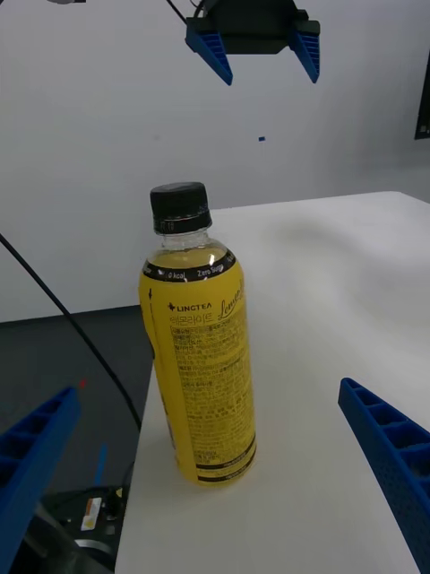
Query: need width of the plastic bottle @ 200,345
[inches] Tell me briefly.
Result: Width-wise, the plastic bottle @ 200,345 comes in at 2.3 inches.
